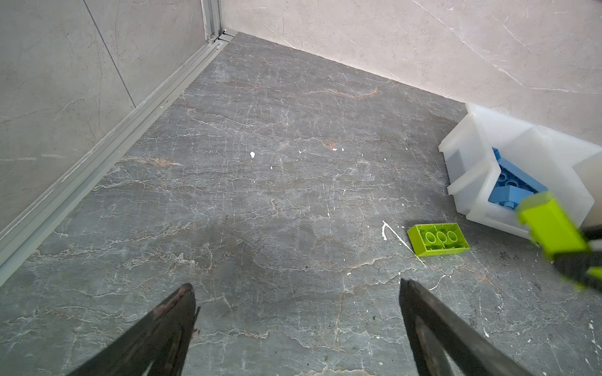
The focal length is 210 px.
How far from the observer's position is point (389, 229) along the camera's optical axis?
0.277 meters

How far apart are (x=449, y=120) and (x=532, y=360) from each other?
38.3 centimetres

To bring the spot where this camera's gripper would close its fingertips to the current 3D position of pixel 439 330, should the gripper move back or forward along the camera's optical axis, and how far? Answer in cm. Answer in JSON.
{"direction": "back", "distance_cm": 3.2}

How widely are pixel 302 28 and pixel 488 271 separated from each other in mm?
549

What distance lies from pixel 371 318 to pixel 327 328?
47 millimetres

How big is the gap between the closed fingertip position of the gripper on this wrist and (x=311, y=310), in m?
0.137

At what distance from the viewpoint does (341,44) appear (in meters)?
0.502

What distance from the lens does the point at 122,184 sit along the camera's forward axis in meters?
0.245

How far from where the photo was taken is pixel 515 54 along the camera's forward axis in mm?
452

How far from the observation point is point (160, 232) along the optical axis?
0.736ft

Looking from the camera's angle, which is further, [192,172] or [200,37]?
[200,37]

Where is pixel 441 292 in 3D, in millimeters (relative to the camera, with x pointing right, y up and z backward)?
(163, -124, -244)

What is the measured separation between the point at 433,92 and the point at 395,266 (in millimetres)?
480

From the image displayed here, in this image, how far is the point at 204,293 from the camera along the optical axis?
20.2 centimetres

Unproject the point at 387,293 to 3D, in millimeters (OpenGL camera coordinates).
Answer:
(96, -119, -232)

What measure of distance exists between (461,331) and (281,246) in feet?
0.639

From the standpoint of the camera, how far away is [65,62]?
0.255 m

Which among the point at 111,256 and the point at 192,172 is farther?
the point at 192,172

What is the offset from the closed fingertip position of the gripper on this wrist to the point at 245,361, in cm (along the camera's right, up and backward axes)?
(-4.7, -9.6, -8.6)

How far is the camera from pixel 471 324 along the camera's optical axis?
9.07 inches

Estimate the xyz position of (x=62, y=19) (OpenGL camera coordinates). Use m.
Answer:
(-0.276, 0.171, -0.241)

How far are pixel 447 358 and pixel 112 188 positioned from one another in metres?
0.317

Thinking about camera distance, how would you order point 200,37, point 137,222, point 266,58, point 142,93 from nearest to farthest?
point 137,222
point 142,93
point 266,58
point 200,37

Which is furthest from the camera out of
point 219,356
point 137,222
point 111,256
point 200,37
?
point 200,37

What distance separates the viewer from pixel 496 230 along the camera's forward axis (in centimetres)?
31.0

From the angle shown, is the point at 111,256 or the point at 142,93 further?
the point at 142,93

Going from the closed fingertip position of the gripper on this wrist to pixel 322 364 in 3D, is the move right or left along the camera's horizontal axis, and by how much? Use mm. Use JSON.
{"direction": "right", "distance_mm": 21}
